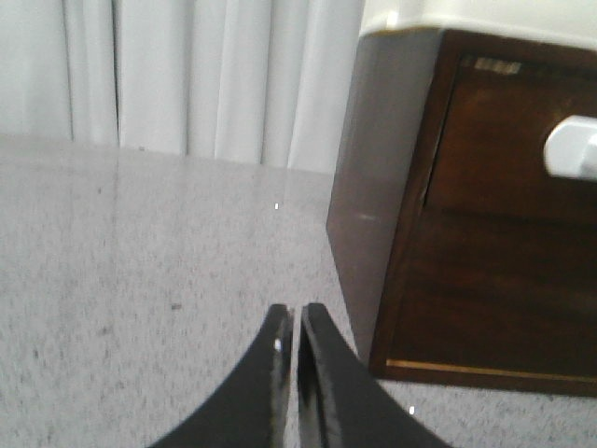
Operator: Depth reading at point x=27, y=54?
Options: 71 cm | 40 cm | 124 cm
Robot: 71 cm
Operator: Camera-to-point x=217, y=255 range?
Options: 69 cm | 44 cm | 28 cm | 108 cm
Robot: 44 cm
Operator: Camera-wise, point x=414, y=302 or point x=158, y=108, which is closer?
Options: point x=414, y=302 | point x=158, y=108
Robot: point x=414, y=302
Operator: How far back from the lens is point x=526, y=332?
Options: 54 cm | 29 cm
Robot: 29 cm
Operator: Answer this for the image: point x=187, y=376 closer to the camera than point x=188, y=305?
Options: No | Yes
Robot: Yes
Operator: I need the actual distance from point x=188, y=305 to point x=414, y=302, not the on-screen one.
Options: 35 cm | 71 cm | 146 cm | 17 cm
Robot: 17 cm
